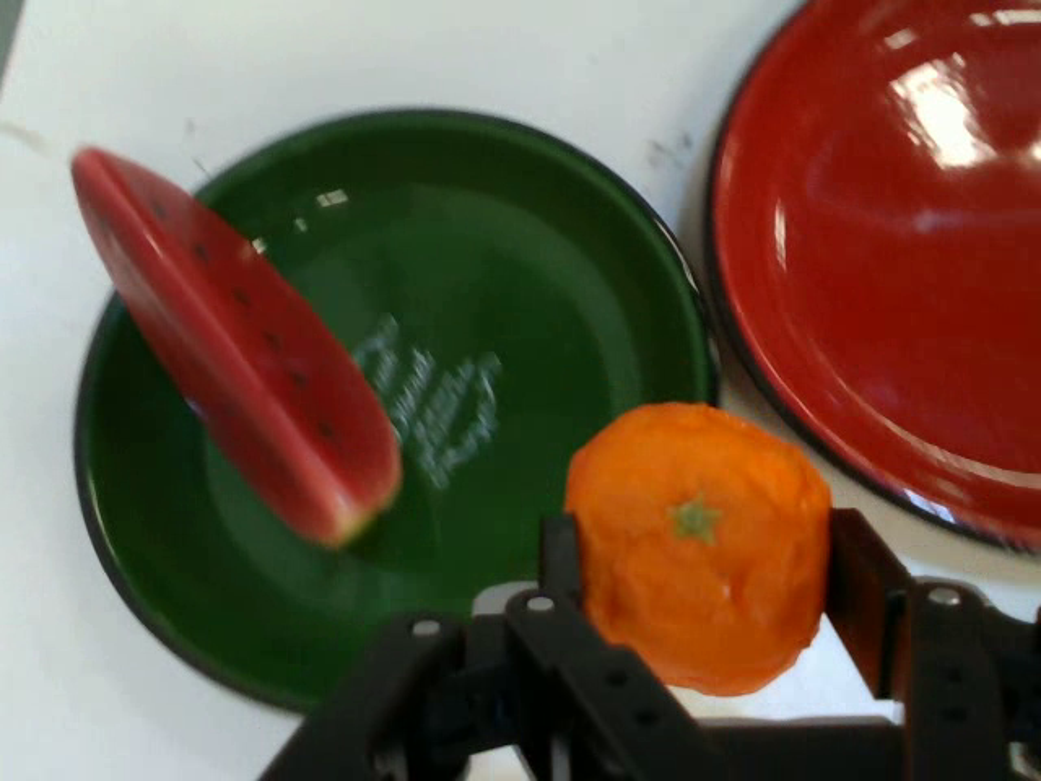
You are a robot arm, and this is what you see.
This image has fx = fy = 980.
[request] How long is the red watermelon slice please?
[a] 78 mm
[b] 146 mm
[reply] b
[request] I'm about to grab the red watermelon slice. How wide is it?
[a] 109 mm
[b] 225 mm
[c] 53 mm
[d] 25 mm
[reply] c
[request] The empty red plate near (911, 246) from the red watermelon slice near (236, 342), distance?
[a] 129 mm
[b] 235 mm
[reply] b
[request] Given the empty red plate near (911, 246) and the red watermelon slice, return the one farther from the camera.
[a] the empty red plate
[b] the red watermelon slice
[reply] a
